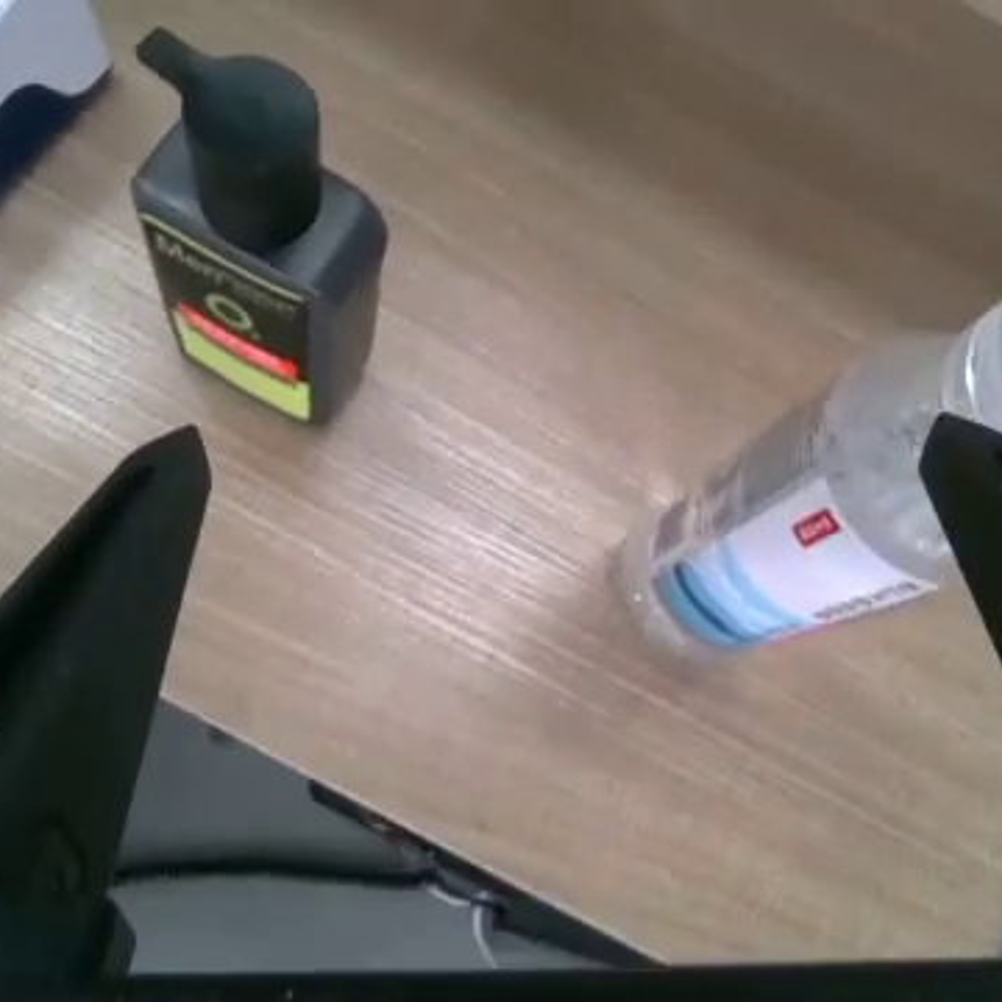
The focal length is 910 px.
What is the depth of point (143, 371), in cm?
33.7
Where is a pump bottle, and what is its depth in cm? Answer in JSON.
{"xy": [257, 265], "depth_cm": 25.2}
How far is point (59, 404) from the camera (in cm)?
32.7
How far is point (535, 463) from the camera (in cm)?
35.4
